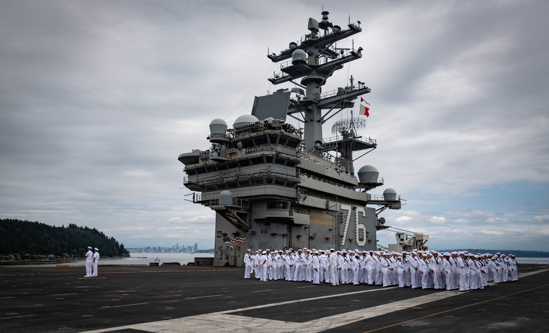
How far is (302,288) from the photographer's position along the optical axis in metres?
20.1

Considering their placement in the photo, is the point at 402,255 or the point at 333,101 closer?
the point at 402,255

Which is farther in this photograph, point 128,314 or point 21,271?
point 21,271

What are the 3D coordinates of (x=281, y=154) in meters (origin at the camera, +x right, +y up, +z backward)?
(0.69, 1.08, -37.84)

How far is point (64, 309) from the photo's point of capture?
11.2 m

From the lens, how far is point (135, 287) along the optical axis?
18.4 meters

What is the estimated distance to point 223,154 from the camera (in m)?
39.9

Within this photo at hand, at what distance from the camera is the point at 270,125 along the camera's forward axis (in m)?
38.8

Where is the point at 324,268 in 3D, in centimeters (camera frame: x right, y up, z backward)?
(293, -596, -2355)

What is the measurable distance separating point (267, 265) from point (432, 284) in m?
9.98

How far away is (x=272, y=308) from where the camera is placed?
12.5 m

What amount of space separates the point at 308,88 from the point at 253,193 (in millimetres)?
21068

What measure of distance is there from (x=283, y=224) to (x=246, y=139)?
9281 millimetres

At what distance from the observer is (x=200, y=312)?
11164mm

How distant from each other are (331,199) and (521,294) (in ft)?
105

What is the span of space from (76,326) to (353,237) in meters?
43.8

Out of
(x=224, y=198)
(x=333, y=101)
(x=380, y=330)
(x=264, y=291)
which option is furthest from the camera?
(x=333, y=101)

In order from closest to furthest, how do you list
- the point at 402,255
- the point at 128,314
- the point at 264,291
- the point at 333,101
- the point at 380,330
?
the point at 380,330, the point at 128,314, the point at 264,291, the point at 402,255, the point at 333,101

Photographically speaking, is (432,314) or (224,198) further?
(224,198)

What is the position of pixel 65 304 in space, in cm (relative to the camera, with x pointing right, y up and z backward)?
(-636, -420, -1226)

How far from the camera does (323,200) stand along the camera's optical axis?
4544 cm

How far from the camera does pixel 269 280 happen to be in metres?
26.2

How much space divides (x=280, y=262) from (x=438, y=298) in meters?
12.3
